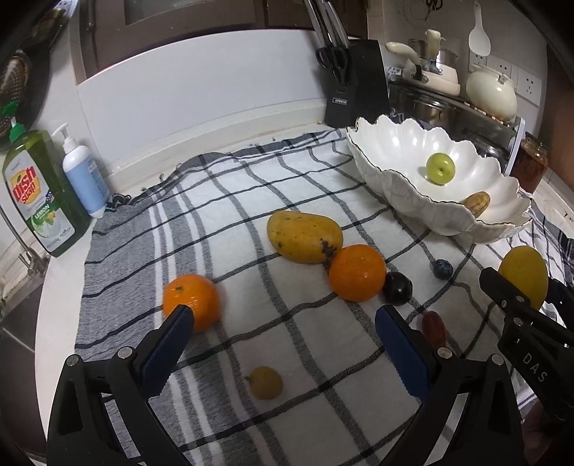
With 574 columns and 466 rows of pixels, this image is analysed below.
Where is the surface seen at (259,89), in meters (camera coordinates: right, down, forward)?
(-0.052, -0.326, 0.382)

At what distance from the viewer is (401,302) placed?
0.154 meters

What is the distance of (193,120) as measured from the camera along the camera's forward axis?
0.359m

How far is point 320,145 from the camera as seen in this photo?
36.7 centimetres

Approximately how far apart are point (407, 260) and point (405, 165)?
0.649 ft

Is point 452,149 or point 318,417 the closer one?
point 318,417

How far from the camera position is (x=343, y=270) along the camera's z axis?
0.514 feet

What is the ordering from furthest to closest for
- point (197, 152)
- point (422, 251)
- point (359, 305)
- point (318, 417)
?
point (197, 152) > point (422, 251) > point (359, 305) > point (318, 417)

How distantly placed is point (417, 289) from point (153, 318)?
239 mm

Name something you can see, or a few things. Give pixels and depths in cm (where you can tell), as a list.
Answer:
- checked cloth (222,222): 24.9 cm
- red grape (433,324): 13.2 cm
- knife block (353,82): 35.1 cm
- mango (304,237): 17.8 cm
- dark plum (397,288): 15.3 cm
- blue pump bottle (84,179)

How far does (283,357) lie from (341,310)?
0.191 feet

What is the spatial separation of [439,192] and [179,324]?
34.0 cm

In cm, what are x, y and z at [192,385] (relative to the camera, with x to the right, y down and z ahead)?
(-6.8, 10.5, 12.8)

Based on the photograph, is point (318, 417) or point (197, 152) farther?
point (197, 152)

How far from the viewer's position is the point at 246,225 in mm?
242

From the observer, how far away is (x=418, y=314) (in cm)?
15.4

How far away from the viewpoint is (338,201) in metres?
0.259

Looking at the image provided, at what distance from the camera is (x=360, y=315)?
6.30 inches
